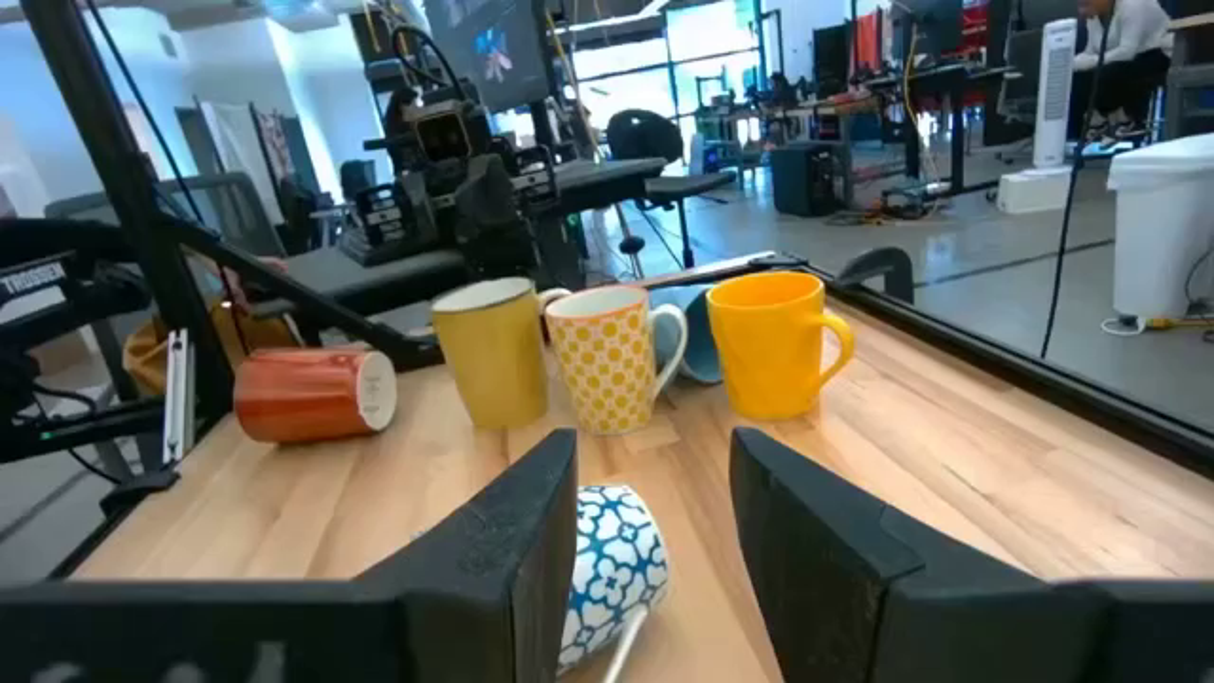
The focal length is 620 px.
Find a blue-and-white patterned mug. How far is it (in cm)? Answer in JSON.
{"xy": [621, 570], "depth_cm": 27.5}
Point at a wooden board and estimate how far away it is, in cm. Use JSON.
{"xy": [1021, 480], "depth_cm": 36.4}
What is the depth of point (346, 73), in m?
4.87
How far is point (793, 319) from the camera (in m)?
0.44
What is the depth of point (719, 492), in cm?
40.7
